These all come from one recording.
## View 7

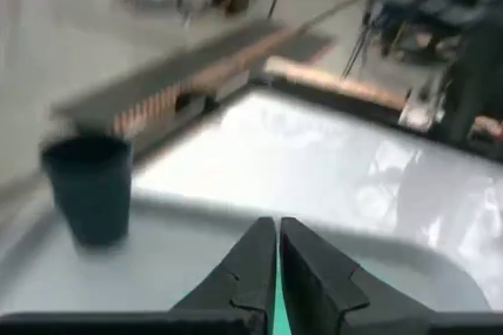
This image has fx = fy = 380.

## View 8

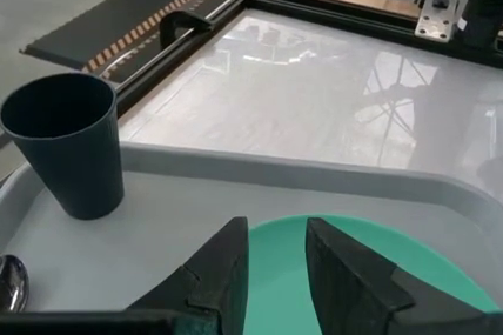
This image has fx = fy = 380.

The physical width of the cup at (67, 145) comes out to 79 mm.
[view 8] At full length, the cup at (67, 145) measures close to 120 mm.
